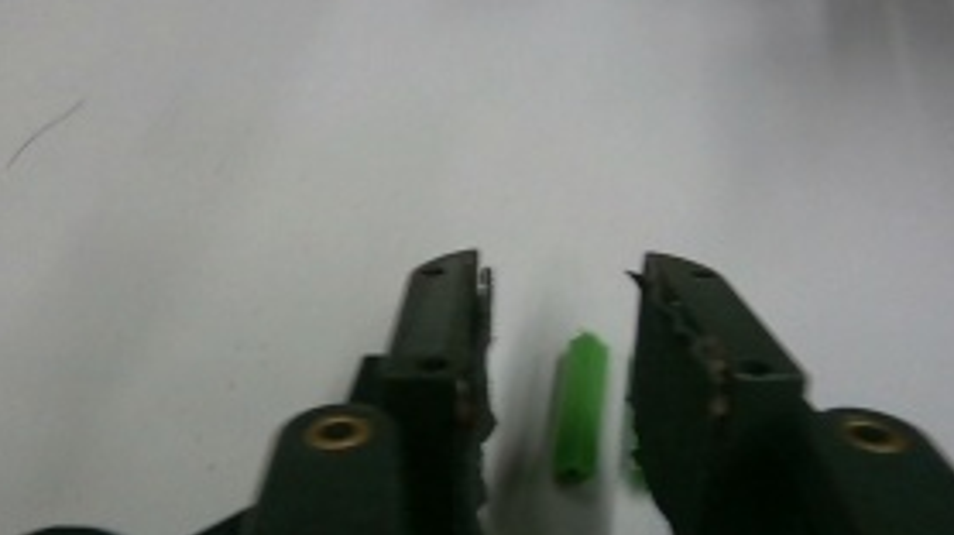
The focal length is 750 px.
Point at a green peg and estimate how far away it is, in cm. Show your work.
Location: (578, 406)
Edge pixels: (569, 486), (586, 332)
Size in pixels = sqrt((586 - 569)^2 + (486 - 332)^2) = 155 px
True size: about 2.6 cm
Distance = focal length * true size / size in pixels = 750 * 2.6 / 155 = 12.6 cm
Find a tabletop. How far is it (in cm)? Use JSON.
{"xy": [193, 138], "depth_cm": 14.9}
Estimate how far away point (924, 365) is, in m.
0.138
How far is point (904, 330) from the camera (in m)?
0.142
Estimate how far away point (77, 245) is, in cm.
13.1
